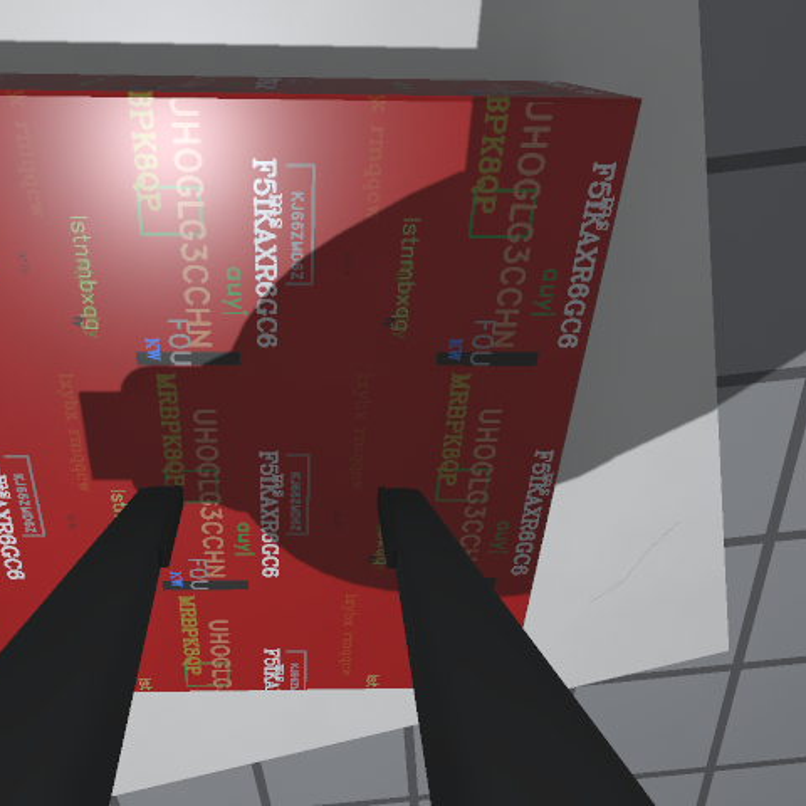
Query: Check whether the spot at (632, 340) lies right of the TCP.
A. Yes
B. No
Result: A
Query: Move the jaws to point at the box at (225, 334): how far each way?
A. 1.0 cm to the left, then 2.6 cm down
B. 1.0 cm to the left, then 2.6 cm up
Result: B
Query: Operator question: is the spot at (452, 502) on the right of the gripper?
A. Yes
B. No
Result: A
